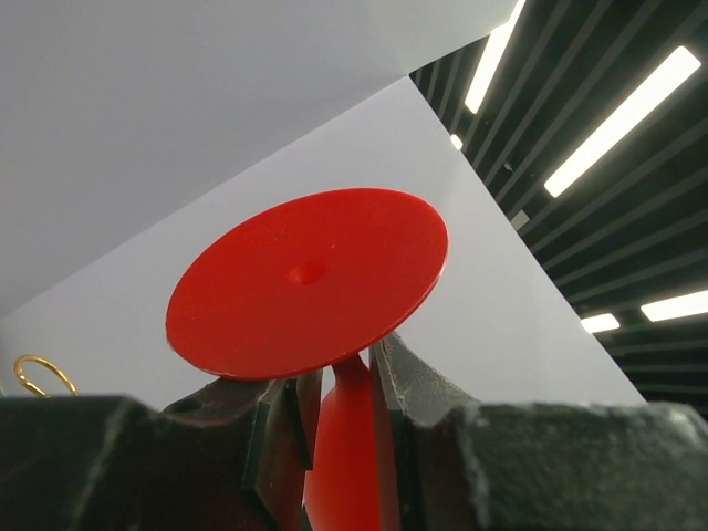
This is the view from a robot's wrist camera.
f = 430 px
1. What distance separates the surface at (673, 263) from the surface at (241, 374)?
298.9 centimetres
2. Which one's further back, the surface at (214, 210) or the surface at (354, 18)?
the surface at (214, 210)
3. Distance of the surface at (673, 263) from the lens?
245.5 centimetres
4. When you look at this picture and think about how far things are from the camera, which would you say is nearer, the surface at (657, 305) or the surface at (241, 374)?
the surface at (241, 374)
